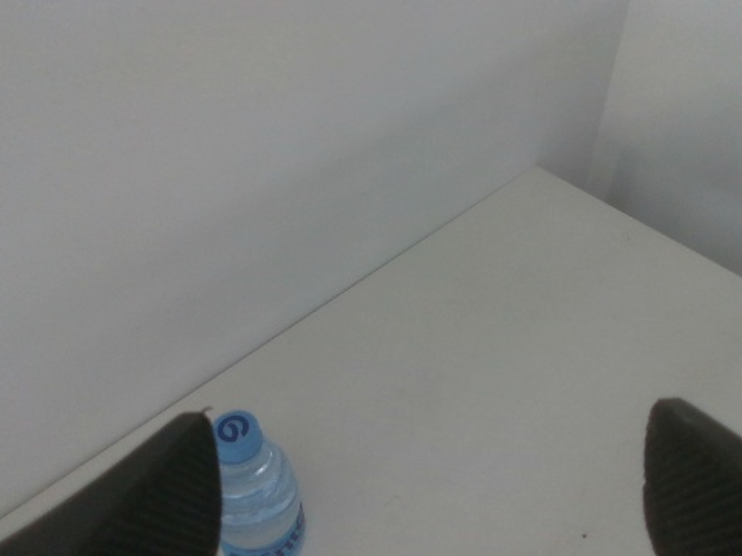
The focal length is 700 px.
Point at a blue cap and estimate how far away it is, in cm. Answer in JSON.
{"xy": [234, 427], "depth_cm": 46.0}
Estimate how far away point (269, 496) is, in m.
0.486
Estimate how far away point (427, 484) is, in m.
0.609
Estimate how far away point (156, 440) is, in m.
0.103
